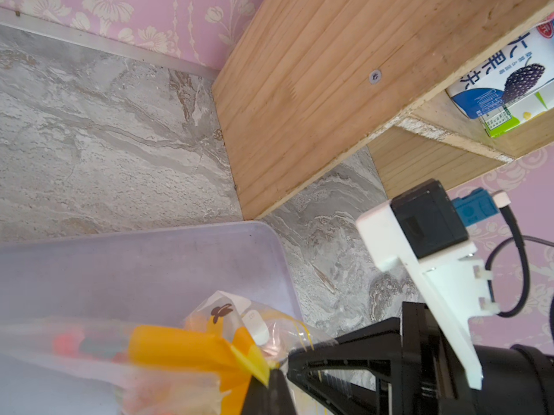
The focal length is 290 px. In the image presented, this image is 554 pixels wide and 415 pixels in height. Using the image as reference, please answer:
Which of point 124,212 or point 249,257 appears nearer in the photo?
point 124,212

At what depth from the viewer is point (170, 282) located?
273 millimetres

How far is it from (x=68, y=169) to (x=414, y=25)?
303 mm

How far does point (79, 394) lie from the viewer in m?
0.199

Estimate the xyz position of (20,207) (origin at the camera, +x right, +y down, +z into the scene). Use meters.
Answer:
(-0.206, 0.001, 0.227)

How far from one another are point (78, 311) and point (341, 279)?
33.3cm

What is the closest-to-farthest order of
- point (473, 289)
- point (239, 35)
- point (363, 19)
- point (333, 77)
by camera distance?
point (473, 289) < point (363, 19) < point (333, 77) < point (239, 35)

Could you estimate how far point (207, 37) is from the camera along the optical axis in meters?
0.412

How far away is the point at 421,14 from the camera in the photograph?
0.206m

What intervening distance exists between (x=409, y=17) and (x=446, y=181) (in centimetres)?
41.0

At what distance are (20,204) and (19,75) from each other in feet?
0.407

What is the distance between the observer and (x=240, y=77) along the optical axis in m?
0.364

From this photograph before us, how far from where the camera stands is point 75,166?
0.265 m

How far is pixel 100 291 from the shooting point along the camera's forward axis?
23.4 cm

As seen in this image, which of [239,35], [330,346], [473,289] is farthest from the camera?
[239,35]

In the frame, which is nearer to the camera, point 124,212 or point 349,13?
point 349,13

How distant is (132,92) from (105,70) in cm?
3.3

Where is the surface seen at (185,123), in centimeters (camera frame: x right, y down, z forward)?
(-11.6, -9.9, 36.7)

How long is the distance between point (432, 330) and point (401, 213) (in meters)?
0.074

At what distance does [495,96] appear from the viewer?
32.4 centimetres

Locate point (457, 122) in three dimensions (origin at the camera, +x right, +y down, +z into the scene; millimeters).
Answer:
(192, -84, 319)

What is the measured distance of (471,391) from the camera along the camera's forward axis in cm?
13.9
